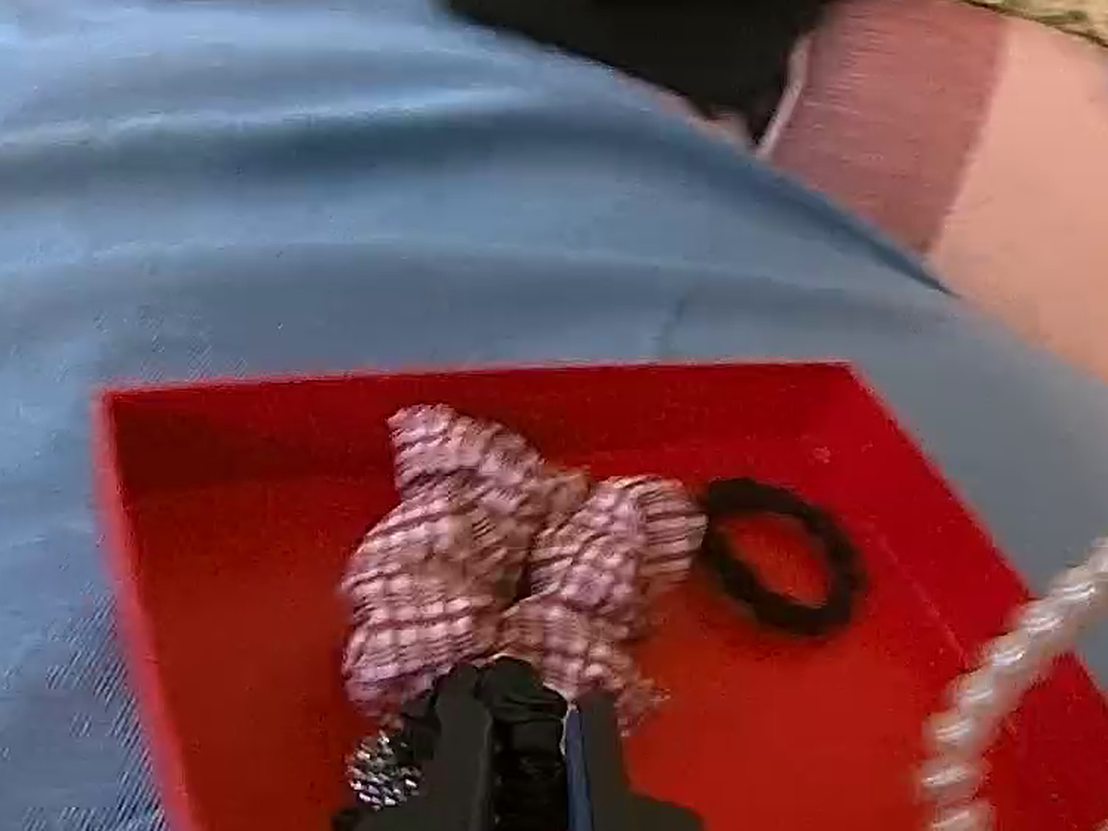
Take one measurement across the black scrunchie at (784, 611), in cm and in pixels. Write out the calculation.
True size ≈ 5.6 cm
Edges: (710, 485), (845, 621)
Size in the image = √((845 - 710)² + (621 - 485)²) = 192 px
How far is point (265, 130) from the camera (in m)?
0.303
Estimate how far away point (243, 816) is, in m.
0.157
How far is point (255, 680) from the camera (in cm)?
17.8
